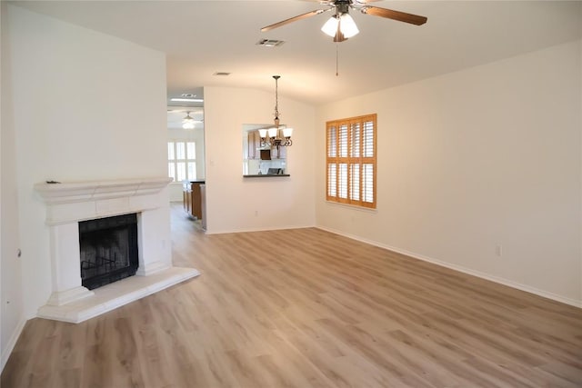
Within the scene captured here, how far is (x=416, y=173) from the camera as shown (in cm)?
588

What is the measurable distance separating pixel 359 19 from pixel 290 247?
3839mm

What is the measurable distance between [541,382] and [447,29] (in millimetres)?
3132

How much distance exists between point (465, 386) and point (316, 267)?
3.00m

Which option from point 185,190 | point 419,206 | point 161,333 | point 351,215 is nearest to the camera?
point 161,333

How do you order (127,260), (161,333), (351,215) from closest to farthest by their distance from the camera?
(161,333)
(127,260)
(351,215)

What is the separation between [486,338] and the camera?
3.21 m

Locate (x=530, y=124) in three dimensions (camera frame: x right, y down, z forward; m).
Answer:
(2.56, -0.74, 4.29)

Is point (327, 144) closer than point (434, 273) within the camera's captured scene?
No

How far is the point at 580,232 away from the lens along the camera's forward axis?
389 cm

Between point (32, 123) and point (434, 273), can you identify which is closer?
point (32, 123)

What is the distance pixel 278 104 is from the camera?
8188 millimetres

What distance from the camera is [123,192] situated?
4414mm

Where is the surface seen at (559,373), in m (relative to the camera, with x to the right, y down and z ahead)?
(1.79, 1.20, 2.68)

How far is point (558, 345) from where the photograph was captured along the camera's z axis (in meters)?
3.08

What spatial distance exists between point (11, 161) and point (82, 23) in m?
1.57

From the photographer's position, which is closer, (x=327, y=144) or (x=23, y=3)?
(x=23, y=3)

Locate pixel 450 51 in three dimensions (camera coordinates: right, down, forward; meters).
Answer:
(1.78, -1.60, 4.49)

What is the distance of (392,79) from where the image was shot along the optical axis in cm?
586

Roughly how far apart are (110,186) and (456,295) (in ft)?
12.4

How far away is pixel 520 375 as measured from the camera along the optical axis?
8.70 feet

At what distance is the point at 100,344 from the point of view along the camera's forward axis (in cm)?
313

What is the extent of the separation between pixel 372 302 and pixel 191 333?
1803mm
